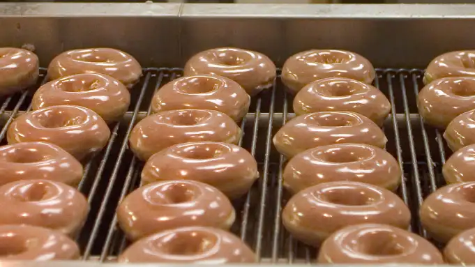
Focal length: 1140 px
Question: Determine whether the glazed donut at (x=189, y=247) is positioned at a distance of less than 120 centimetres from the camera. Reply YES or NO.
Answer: YES

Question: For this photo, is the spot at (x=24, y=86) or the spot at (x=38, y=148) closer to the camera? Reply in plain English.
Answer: Of the two, the spot at (x=24, y=86) and the spot at (x=38, y=148), the one nearest the camera is the spot at (x=38, y=148).

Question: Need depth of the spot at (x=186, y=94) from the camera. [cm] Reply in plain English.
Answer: The z-distance from the camera to the spot at (x=186, y=94) is 98.4 centimetres.

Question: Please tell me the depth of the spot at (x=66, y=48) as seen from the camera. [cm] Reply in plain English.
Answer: The distance from the camera to the spot at (x=66, y=48) is 109.8 centimetres.

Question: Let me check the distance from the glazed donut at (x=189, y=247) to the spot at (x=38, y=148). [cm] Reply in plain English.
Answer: The straight-line distance between the glazed donut at (x=189, y=247) and the spot at (x=38, y=148) is 18.0 centimetres.

